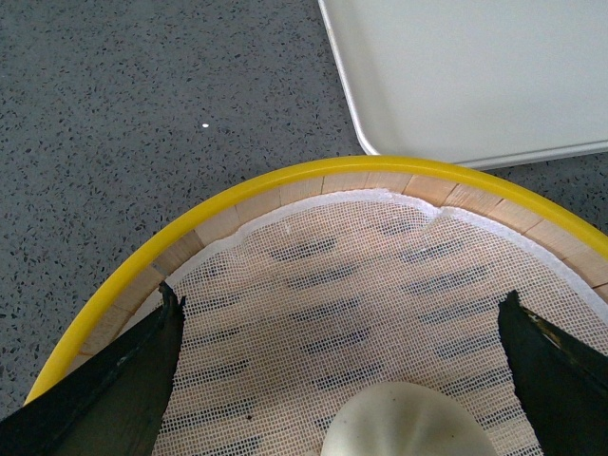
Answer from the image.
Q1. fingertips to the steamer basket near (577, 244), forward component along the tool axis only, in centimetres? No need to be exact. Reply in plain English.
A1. In the gripper's forward direction, the gap from the tips to the steamer basket near (577, 244) measures 4 centimetres.

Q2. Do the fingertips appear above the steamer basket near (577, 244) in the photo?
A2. No.

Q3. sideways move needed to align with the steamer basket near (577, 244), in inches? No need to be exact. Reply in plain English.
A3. The left/right displacement of the steamer basket near (577, 244) relative to the tool tip is 4 inches right.

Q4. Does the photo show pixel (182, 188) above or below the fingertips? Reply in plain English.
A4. In the photo, pixel (182, 188) is above the fingertips.

